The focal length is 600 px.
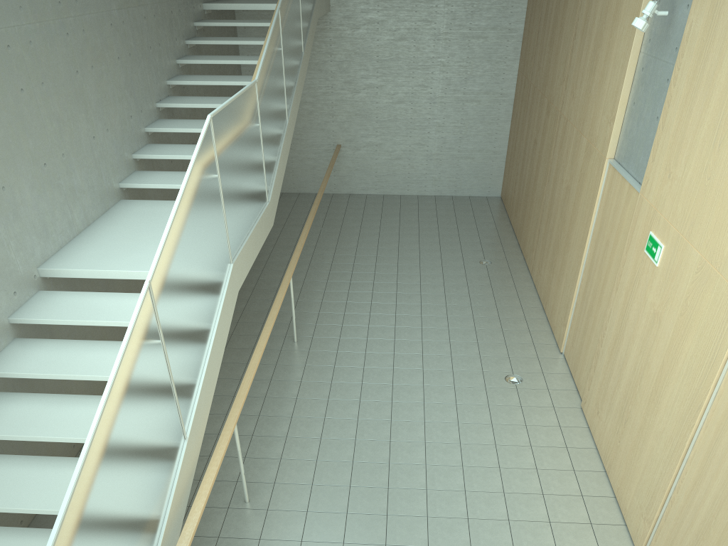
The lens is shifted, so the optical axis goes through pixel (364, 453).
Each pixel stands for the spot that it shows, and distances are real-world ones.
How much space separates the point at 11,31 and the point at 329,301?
4.25 metres

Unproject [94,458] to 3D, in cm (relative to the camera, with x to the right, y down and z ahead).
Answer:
(-117, 2, 262)

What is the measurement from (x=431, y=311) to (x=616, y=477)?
356cm

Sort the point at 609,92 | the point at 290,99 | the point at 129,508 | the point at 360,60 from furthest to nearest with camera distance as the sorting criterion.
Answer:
the point at 360,60 → the point at 290,99 → the point at 609,92 → the point at 129,508

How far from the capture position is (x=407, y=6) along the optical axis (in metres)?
9.66

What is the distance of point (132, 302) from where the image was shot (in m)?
4.61

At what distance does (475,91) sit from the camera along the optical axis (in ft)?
34.0

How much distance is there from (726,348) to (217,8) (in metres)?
8.42

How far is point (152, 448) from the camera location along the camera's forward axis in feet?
10.7

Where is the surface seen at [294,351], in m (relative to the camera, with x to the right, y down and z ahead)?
(-0.79, -1.16, 6.88)

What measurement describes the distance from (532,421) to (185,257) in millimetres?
3587

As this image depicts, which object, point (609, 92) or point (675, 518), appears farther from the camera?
point (609, 92)

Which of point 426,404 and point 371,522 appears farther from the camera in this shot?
point 426,404

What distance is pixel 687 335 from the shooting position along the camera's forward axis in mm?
3879

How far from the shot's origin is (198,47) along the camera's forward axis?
323 inches

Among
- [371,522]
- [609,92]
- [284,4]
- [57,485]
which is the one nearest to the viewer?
[57,485]

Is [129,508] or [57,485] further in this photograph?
[57,485]

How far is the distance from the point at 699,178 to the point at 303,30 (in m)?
5.79

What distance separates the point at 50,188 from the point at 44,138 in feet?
1.17

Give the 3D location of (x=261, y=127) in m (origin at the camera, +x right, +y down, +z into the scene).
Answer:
(-0.93, -2.96, 5.48)

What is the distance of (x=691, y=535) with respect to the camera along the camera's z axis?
3.79 metres

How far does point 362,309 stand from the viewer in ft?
25.3

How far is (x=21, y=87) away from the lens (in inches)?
176
